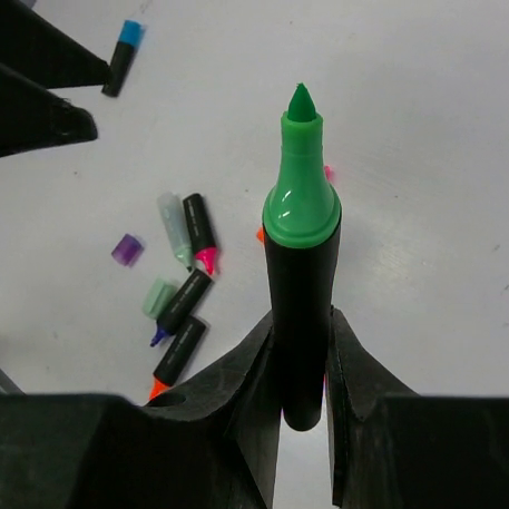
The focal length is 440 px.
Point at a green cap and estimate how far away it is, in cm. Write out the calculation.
Pixel: (162, 292)
Edge pixels: (146, 315), (168, 282)
Apparent size = sqrt((168 - 146)^2 + (315 - 282)^2) = 40 px
Physical size ≈ 4.3 cm
Distance from the camera = focal length * physical size / apparent size = 440 * 4.3 / 40 = 47.3 cm
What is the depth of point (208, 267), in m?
0.467
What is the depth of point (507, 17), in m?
0.411
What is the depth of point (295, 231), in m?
0.089
